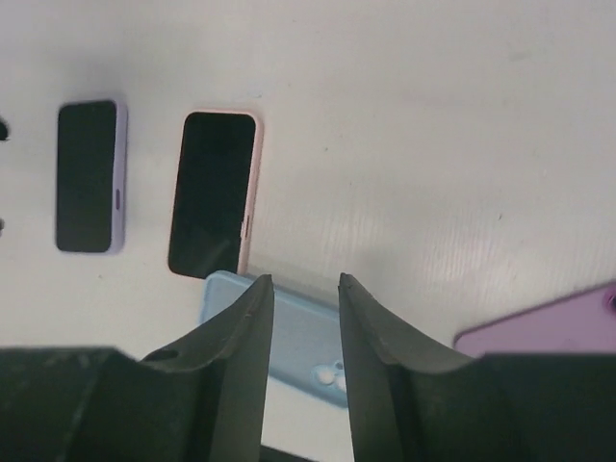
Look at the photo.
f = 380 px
Checking: how far is the pink-edged phone at (221, 140) from my camera right now in centimetres? -> 32.5
Does reaching the pink-edged phone at (221, 140) mean moving the hand left or right? -> left
Hey, is the light blue phone case at (306, 348) within 11 centimetres of your fingertips right now? -> No
